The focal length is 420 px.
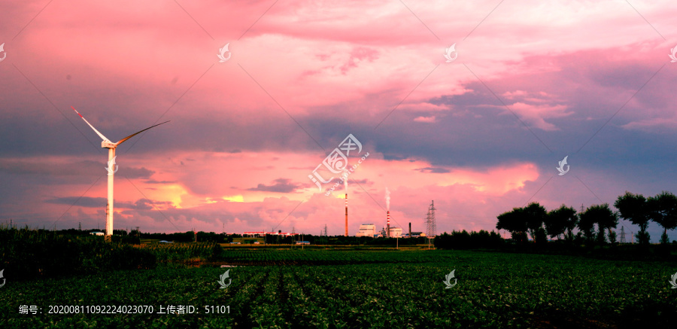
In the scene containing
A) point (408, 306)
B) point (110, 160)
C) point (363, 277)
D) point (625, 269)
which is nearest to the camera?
point (408, 306)

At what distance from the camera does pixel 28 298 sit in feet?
86.0

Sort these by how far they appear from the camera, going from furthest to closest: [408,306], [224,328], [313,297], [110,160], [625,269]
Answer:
[110,160] > [625,269] > [313,297] > [408,306] > [224,328]

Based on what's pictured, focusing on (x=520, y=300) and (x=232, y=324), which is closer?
(x=232, y=324)

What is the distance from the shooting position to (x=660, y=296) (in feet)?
83.1

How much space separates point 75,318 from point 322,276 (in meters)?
23.2

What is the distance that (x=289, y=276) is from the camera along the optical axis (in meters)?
40.7

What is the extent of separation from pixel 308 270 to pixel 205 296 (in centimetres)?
2333

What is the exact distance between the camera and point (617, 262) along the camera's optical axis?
65.7 meters

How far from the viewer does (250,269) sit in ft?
165

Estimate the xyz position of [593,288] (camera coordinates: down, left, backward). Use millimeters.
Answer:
(8898, -18254, -29953)

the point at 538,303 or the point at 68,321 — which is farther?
the point at 538,303

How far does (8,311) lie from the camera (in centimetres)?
2159

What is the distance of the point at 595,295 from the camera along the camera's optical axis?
26359 mm

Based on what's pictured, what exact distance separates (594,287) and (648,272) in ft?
61.0

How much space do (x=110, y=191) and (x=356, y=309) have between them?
5012cm

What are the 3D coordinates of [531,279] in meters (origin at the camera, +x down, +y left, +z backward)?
(9.81, -16.45, -35.62)

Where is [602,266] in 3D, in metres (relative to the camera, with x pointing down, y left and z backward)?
(13.56, -35.30, -55.78)

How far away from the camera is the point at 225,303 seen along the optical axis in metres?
24.2

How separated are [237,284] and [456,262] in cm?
4378

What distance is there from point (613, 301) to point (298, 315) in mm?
18321

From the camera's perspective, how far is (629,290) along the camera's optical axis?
28797 mm
